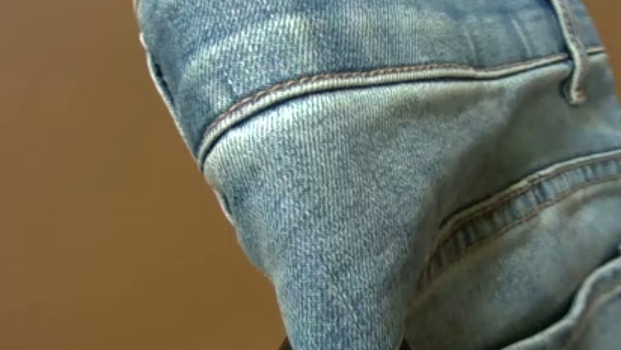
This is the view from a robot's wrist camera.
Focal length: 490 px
**I want to know how far pixel (65, 38) is from the camera.
A: 67 millimeters
B: 139 millimeters
C: 290 millimeters
D: 32 millimeters**
C

**Tell me which of pixel (98, 288) and pixel (137, 74) sits nearer to the lens.
A: pixel (137, 74)
B: pixel (98, 288)**
A

**Find the depth of pixel (11, 2).
A: 586 millimeters
B: 848 millimeters
C: 405 millimeters
D: 280 millimeters**
D

**What's the camera depth reading for pixel (137, 73)?
A: 611 millimeters
B: 299 millimeters**
B

**So how far away from us is pixel (71, 124) in this picture?
A: 325 millimeters
B: 216 millimeters**
A

